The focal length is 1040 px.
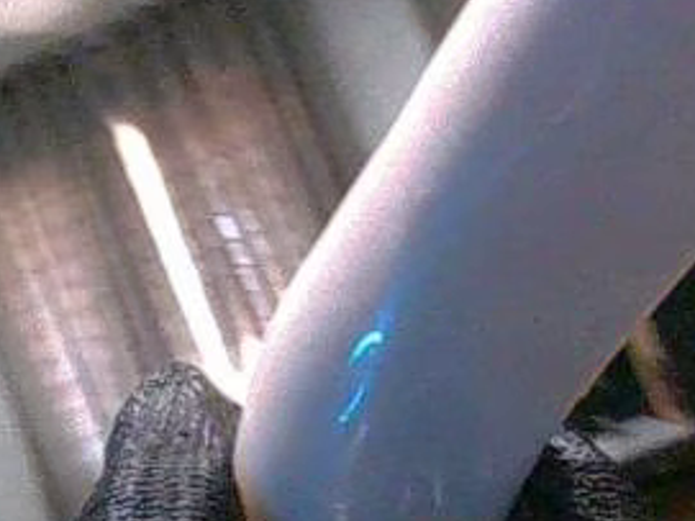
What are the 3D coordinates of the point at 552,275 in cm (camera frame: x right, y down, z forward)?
(1.3, 0.1, 6.9)

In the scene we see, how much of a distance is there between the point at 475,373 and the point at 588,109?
0.02m

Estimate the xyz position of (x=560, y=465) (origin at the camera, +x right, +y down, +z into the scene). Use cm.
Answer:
(1.5, 1.5, 7.5)

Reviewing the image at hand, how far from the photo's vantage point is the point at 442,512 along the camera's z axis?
0.229 feet

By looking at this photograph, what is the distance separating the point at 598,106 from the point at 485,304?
0.01 m

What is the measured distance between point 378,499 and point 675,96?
3.2cm

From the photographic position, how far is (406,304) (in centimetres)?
6.9

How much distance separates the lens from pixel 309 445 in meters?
0.07

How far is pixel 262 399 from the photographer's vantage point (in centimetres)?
7.6

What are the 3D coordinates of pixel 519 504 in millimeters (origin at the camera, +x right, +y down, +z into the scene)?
(12, 17, 72)

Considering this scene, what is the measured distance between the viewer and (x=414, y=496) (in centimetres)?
6.9

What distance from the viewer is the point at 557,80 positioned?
2.68 inches

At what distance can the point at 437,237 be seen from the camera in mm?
69

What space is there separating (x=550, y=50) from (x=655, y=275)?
1.7cm

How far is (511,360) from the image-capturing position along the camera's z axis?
0.07 m

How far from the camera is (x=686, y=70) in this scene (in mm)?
68
